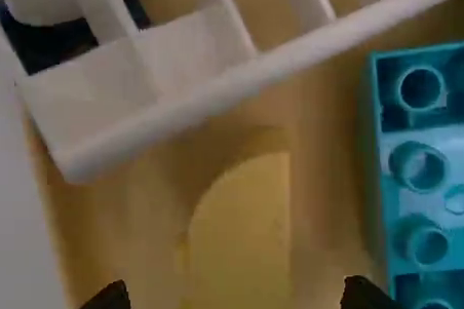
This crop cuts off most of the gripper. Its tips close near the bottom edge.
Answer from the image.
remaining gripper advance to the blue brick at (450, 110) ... 0.5 inches.
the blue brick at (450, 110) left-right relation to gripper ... Right.
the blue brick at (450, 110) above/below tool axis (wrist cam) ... Up 1.7 inches.
